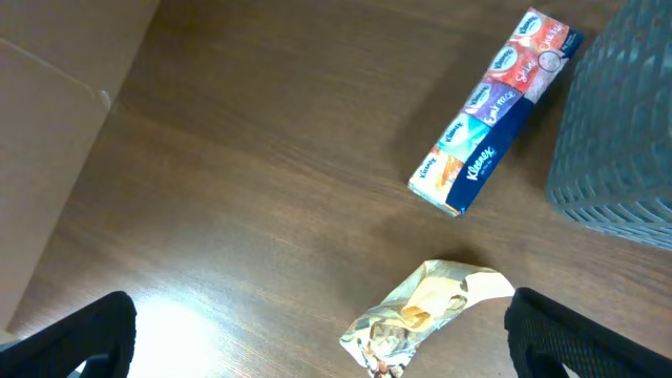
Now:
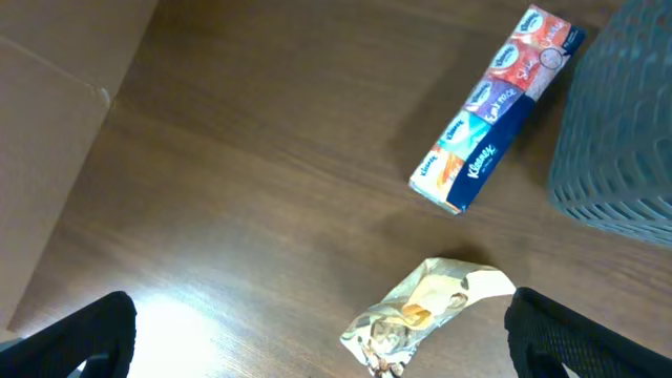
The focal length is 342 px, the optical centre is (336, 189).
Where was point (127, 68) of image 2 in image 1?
[127, 70]
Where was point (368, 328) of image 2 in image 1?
[367, 330]
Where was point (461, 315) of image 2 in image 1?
[460, 317]
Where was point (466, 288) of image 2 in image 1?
[465, 290]
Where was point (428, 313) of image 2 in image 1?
[428, 315]
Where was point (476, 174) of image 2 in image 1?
[475, 176]
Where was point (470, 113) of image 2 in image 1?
[470, 116]
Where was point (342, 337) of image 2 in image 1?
[342, 339]
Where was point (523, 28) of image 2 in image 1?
[522, 31]
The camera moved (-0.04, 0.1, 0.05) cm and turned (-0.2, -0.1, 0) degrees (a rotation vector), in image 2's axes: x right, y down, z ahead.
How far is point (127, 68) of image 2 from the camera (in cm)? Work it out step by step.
Same point in image 1: (127, 70)
Lens distortion: small
With the camera's turn undone = (127, 70) rotated by (0.2, 0.1, 0) degrees = (128, 69)
Shift in x = 128 - 127 = 1 px, too small to triangulate
Depth: about 56.9 cm
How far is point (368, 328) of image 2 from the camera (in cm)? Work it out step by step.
Same point in image 1: (367, 330)
Lens distortion: small
With the camera's turn undone = (367, 330) rotated by (0.2, 0.1, 0) degrees = (368, 329)
Shift in y = 329 - 328 = 1 px, too small to triangulate
Depth: about 35.7 cm
